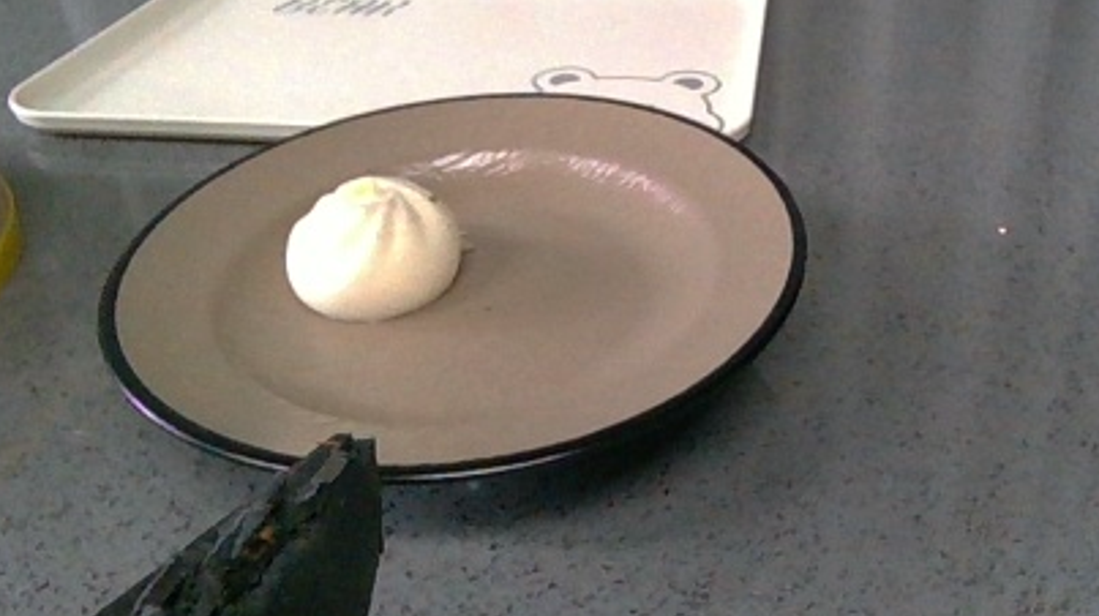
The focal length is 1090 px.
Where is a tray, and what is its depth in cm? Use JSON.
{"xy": [276, 42], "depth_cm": 63.2}
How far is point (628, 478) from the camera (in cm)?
33.1
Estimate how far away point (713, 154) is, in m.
0.42
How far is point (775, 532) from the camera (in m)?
0.31
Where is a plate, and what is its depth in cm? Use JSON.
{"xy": [634, 265], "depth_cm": 39.2}
